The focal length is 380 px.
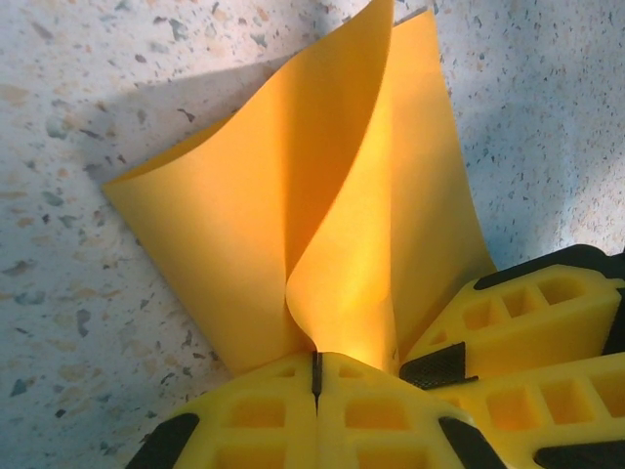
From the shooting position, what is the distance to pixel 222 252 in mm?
72

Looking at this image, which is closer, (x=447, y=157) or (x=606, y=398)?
(x=606, y=398)

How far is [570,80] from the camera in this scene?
0.543 ft

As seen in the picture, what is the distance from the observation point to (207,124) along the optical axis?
3.00 inches

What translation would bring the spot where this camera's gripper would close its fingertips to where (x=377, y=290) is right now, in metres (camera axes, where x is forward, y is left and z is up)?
(0.008, -0.016, 0.019)

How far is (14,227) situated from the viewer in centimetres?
6.1

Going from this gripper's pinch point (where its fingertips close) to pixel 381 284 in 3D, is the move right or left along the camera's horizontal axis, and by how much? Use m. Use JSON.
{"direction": "right", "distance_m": 0.017}

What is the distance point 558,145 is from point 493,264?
68 mm

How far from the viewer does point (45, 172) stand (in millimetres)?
62

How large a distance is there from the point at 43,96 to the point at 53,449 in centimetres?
6.2

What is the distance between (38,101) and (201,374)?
6.1cm

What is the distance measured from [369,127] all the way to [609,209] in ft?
0.687

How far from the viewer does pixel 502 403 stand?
0.094m

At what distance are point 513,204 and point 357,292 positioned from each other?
0.095m

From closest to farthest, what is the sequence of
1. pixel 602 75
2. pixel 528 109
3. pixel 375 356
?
pixel 375 356
pixel 528 109
pixel 602 75

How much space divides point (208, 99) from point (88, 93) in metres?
0.021

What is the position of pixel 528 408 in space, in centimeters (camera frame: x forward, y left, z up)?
(8.9, -5.1, -4.1)

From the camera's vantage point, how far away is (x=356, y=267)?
0.298 ft

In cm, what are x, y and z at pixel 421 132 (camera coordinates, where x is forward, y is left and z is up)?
(11.1, -3.2, 3.0)

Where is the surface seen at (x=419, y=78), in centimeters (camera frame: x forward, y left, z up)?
(10.8, -3.0, 4.4)

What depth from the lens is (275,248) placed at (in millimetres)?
80

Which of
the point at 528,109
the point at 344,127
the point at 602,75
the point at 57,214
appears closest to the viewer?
the point at 57,214

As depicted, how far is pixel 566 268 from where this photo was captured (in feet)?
0.378

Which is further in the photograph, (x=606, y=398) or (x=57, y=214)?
(x=606, y=398)

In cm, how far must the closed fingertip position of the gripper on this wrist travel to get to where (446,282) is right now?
6.1

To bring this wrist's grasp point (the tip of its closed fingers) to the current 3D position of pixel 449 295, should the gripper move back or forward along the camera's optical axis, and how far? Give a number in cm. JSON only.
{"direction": "forward", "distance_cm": 3.9}

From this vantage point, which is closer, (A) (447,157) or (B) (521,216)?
(A) (447,157)
